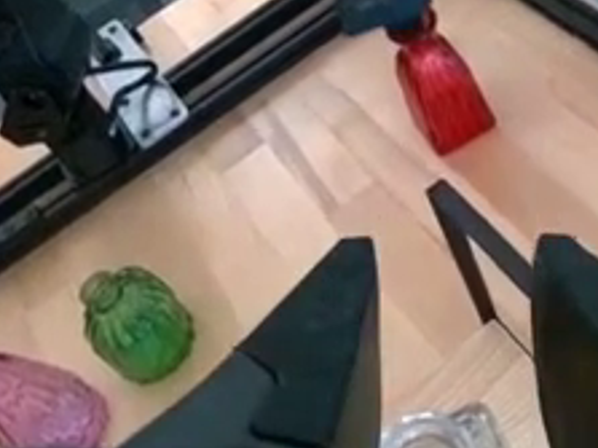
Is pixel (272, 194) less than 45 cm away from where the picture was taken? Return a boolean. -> false
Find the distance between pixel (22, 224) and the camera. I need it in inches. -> about 29.5 in
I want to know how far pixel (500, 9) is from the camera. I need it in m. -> about 0.716 m
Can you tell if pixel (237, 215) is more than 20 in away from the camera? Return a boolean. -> true
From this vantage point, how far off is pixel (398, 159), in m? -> about 0.664 m
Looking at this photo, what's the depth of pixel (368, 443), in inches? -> about 3.7 in
